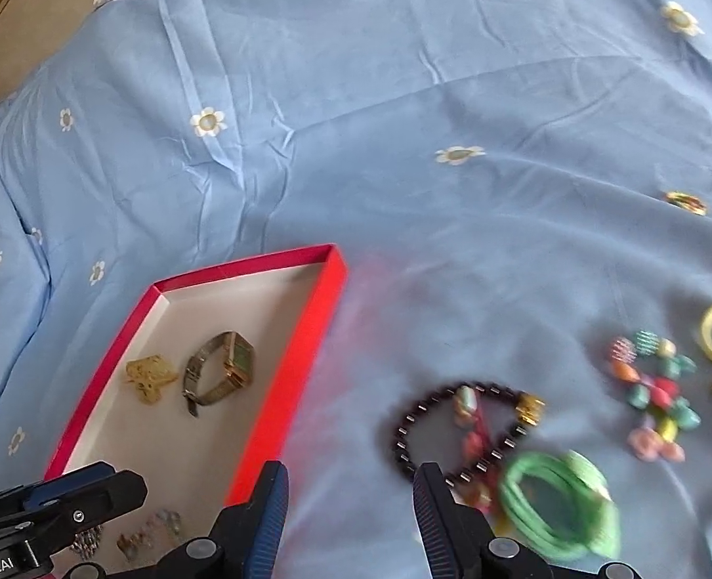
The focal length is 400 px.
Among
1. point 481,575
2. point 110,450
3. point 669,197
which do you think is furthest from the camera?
point 110,450

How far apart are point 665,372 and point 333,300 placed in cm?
20.7

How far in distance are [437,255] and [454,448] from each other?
0.441 ft

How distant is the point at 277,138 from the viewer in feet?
1.551

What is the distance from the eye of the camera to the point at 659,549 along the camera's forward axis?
0.092m

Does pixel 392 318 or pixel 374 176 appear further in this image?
pixel 374 176

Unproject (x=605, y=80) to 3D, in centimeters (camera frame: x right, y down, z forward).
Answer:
(24.5, -22.4, 31.0)

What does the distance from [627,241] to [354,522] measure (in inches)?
8.52

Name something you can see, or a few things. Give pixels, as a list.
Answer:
- green coiled band [562, 509]
- dark bead bracelet [407, 436]

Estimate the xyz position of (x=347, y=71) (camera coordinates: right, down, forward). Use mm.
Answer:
(-8, -265, 436)

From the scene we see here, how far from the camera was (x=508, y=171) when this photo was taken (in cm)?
29.5

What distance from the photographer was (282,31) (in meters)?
0.441

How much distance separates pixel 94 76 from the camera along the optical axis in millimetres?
483

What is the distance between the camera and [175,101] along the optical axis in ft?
1.566

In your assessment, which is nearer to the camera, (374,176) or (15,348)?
(374,176)

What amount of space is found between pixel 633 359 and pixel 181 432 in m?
0.273

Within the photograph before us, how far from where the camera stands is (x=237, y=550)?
0.228ft

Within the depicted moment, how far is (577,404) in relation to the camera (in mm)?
156
